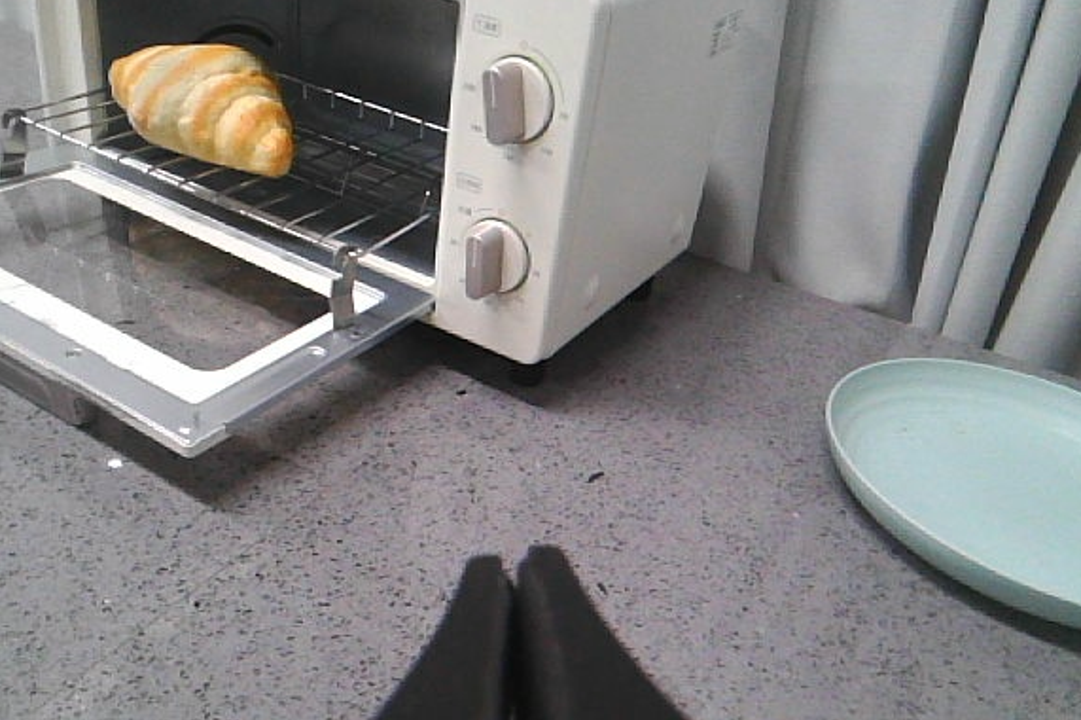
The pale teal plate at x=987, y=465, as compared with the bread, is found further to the right in the image.
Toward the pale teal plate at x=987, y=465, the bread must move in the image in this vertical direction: down.
